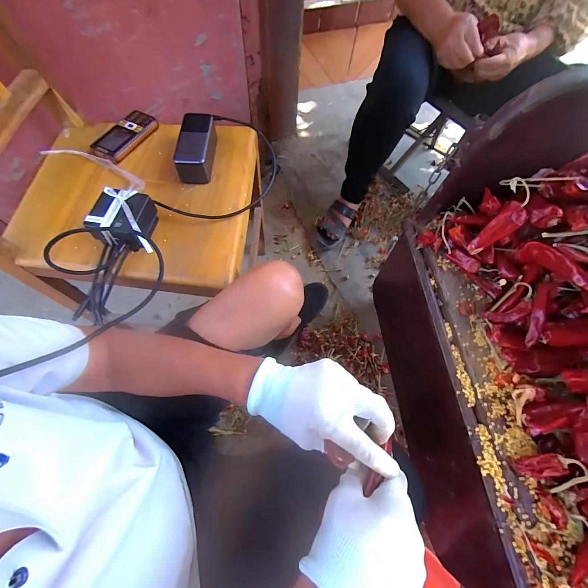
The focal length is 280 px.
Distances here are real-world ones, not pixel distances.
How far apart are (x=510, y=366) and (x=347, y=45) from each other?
4.203ft

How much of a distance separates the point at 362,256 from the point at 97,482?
807 millimetres

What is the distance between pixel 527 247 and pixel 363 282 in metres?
0.507

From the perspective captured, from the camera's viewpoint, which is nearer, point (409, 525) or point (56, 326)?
point (409, 525)

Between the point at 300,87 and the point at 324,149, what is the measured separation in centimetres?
33.7

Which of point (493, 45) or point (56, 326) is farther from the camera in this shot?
point (493, 45)

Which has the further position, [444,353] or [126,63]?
[126,63]

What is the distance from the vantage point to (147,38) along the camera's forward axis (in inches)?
21.70

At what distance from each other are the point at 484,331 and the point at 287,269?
0.286m

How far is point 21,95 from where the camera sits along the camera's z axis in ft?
1.440

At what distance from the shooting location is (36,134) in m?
0.560

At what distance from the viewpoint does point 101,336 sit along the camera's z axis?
1.093ft

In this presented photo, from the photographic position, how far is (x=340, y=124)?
3.505 feet

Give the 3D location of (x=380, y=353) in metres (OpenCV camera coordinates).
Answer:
(0.242, 0.166, 0.794)

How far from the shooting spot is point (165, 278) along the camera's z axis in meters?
0.440

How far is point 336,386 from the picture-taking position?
27.8cm

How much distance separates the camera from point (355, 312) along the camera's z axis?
858mm

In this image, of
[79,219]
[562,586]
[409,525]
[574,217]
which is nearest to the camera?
[409,525]

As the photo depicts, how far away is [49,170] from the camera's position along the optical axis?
520 mm

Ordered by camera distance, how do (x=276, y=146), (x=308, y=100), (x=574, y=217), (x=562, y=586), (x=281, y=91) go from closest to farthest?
(x=562, y=586) < (x=574, y=217) < (x=281, y=91) < (x=276, y=146) < (x=308, y=100)

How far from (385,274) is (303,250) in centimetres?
29.1

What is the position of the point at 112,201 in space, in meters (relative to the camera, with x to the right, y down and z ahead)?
(-0.272, -0.138, 0.426)

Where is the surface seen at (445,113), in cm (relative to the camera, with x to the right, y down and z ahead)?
(47.6, -56.7, 89.4)
